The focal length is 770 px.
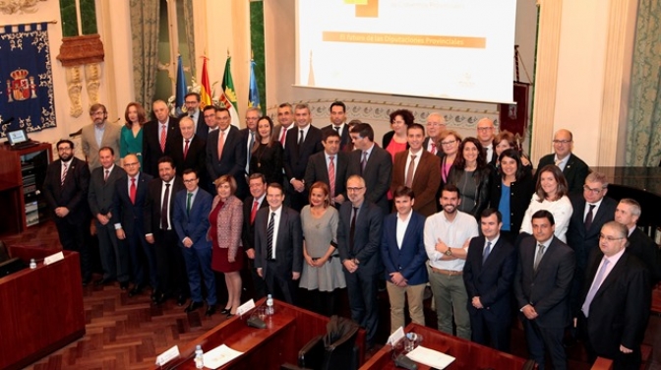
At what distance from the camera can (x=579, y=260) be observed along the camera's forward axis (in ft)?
18.7

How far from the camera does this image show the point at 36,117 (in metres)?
9.88

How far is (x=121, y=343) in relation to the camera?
22.1 feet

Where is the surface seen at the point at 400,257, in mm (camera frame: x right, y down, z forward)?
(550, 565, 6004)

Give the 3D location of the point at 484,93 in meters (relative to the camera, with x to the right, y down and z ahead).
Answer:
(1.83, -1.08, 9.12)

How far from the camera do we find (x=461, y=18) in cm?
918

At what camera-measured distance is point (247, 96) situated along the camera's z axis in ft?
36.0

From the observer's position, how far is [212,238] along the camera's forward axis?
22.5ft

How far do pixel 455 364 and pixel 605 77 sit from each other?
4107mm

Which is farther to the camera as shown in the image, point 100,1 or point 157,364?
point 100,1

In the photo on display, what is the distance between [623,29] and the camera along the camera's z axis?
7.73 m

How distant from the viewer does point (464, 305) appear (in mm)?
5891

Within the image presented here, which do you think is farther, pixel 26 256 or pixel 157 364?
pixel 26 256

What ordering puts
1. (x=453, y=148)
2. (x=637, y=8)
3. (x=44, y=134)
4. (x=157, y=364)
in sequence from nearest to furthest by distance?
1. (x=157, y=364)
2. (x=453, y=148)
3. (x=637, y=8)
4. (x=44, y=134)

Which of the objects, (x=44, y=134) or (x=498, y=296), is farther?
(x=44, y=134)

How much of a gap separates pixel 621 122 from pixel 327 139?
337cm

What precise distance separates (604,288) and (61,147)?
5.35 m

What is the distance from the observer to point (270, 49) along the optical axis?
11055mm

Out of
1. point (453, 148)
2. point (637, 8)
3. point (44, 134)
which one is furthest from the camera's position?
point (44, 134)

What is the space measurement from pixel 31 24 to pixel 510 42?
5.91 metres

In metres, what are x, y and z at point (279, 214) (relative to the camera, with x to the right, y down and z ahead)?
(-0.42, 0.24, 6.42)

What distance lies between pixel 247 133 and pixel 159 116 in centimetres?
101

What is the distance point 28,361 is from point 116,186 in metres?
1.86
